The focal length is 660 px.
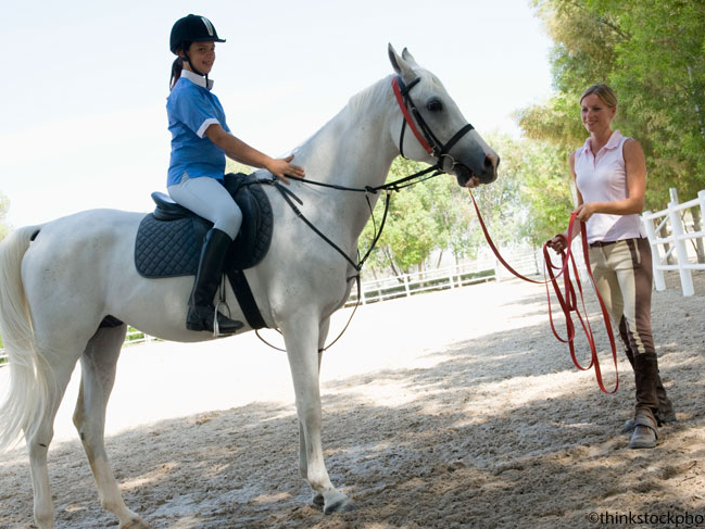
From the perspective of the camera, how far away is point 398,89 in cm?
384

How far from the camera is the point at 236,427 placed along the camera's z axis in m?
7.02

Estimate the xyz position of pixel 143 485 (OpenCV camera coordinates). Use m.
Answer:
(-1.62, 1.71, 5.13)

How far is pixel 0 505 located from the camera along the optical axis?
515 centimetres

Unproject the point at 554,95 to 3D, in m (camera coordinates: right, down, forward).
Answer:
(6.36, -5.34, 20.93)

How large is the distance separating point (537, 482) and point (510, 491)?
0.54ft

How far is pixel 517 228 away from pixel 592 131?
53878mm

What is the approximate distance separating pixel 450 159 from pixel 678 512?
2.05m

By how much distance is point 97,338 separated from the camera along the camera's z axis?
173 inches

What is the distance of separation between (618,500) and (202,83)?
318cm

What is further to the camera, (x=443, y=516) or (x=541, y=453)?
(x=541, y=453)

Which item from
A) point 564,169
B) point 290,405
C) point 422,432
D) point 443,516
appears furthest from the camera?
point 564,169

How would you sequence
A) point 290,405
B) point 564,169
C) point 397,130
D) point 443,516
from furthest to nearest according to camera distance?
point 564,169
point 290,405
point 397,130
point 443,516

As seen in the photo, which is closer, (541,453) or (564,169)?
(541,453)

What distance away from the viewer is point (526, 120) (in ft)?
66.6

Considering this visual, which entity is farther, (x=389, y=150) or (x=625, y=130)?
(x=625, y=130)

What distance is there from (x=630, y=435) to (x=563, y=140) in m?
17.6

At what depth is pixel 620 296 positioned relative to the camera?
4.29 m

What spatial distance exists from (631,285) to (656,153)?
14286mm

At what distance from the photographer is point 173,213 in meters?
4.04

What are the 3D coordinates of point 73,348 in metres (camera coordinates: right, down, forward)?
(-1.71, 0.51, 4.04)

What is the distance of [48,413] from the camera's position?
157 inches

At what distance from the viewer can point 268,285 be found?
383 cm
